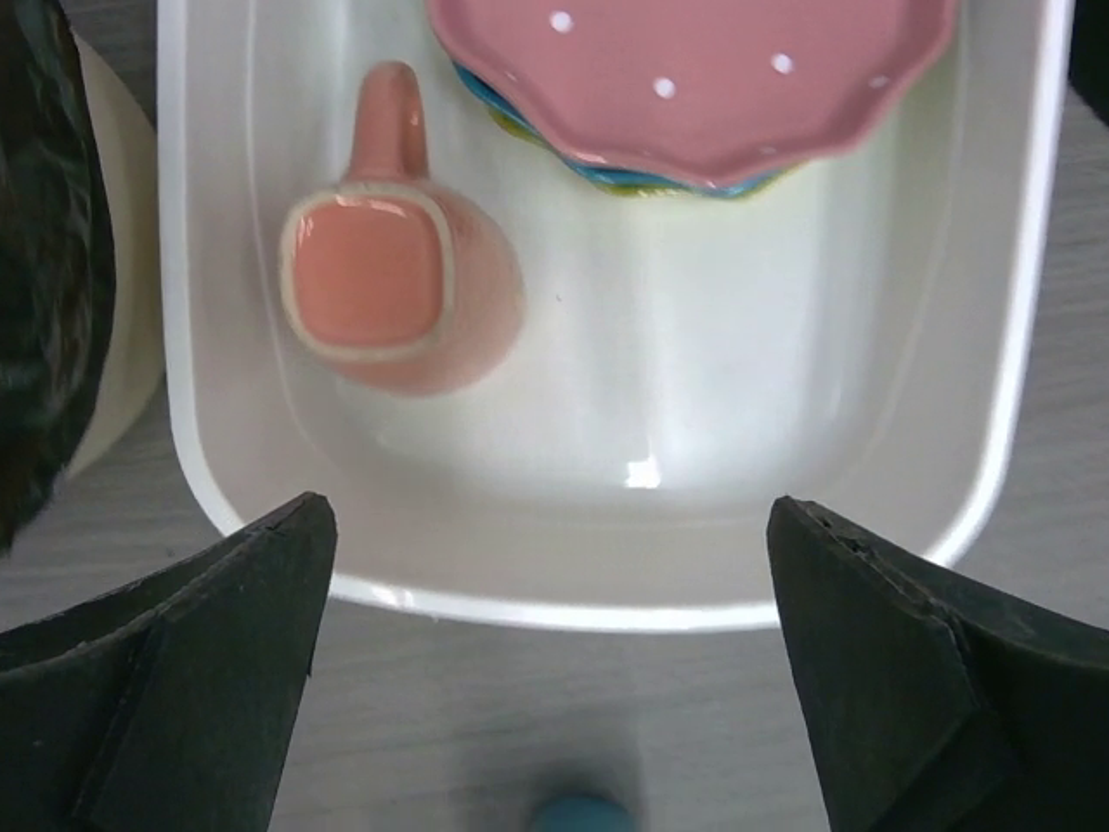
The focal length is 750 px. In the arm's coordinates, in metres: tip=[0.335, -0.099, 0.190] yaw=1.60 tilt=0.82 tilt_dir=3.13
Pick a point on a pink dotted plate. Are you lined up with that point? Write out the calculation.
Pink dotted plate: pixel (697, 91)
Where the gripper would land, going straight down: (550, 439)
Error right in the picture ≈ 0.051 m
Error up in the picture ≈ 0.126 m
Picture right, in the arm's axes = (cos(yaw), sin(yaw)) = (cos(1.60), sin(1.60)) = (-0.029, 1.000)
Picture up, in the arm's axes = (-sin(yaw), cos(yaw)) = (-1.000, -0.029)
Move = error right × picture right + error up × picture up = 0.051 × (-0.029, 1.000) + 0.126 × (-1.000, -0.029) = (-0.127, 0.047) m
New position = tip + move = (0.335, -0.099) + (-0.127, 0.047) = (0.208, -0.052) m
Distance to move = √((-0.127)² + 0.047²) = 0.135 m
Lined up (within 0.02 m)? 0.135 ≥ 0.02, so no
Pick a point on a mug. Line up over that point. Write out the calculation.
Mug: pixel (401, 276)
Where the gripper would land, going straight down: (550, 439)
Error right in the picture ≈ -0.042 m
Error up in the picture ≈ 0.054 m
Picture right, in the arm's axes = (cos(yaw), sin(yaw)) = (cos(1.60), sin(1.60)) = (-0.029, 1.000)
Picture up, in the arm's axes = (-sin(yaw), cos(yaw)) = (-1.000, -0.029)
Move = error right × picture right + error up × picture up = -0.042 × (-0.029, 1.000) + 0.054 × (-1.000, -0.029) = (-0.053, -0.044) m
New position = tip + move = (0.335, -0.099) + (-0.053, -0.044) = (0.282, -0.143) m
Distance to move = √((-0.053)² + (-0.044)²) = 0.069 m
Lined up already (within 0.02 m)? 0.069 ≥ 0.02, so no
